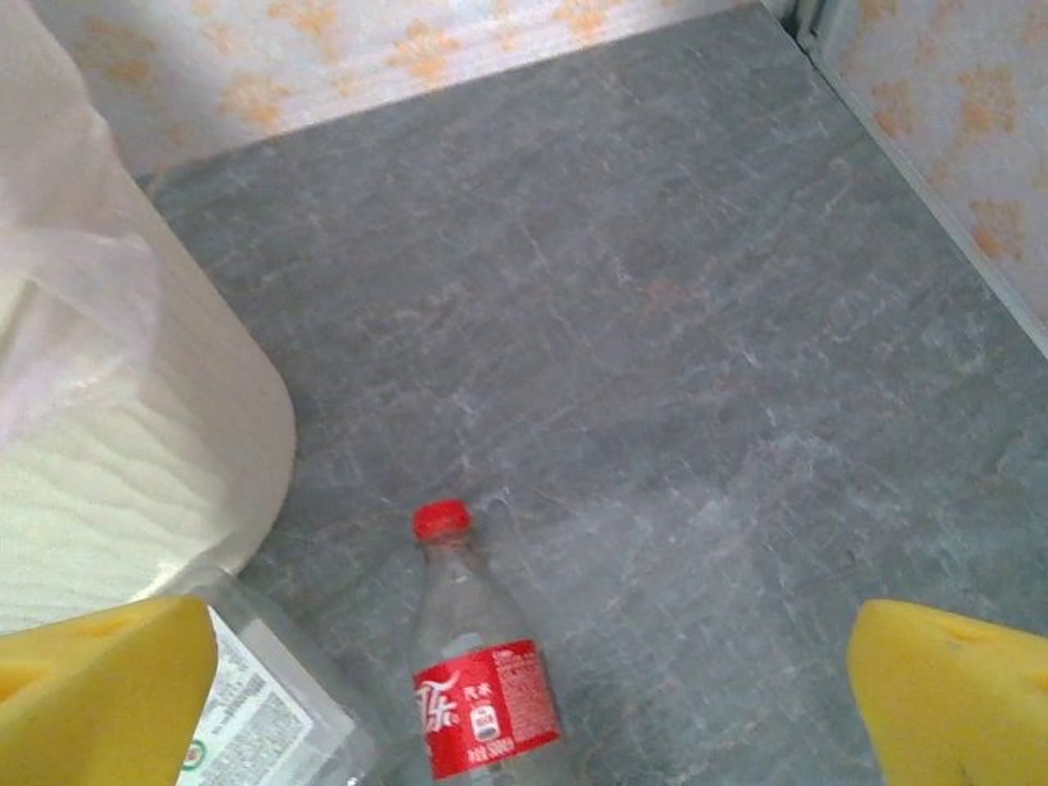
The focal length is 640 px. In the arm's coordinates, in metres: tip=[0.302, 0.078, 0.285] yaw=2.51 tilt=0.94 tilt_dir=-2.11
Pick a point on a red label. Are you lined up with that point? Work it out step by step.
Red label: at (485, 703)
Where the gripper would land if lowered straight down: (599, 692)
Error right in the image ≈ -0.047 m
Error up in the image ≈ -0.006 m
Image right, in the arm's axes = (cos(yaw), sin(yaw)) = (cos(2.51), sin(2.51)) = (-0.807, 0.590)
Image up, in the arm's axes = (-sin(yaw), cos(yaw)) = (-0.590, -0.807)
Move = error right × image right + error up × image up = -0.047 × (-0.807, 0.590) + (-0.006) × (-0.590, -0.807) = (0.041, -0.023) m
Target = tip + move = (0.302, 0.078) + (0.041, -0.023) = (0.343, 0.055) m
Distance to move = √(0.041² + (-0.023)²) = 0.047 m
Lined up (within 0.02 m)? 0.047 ≥ 0.02, so no
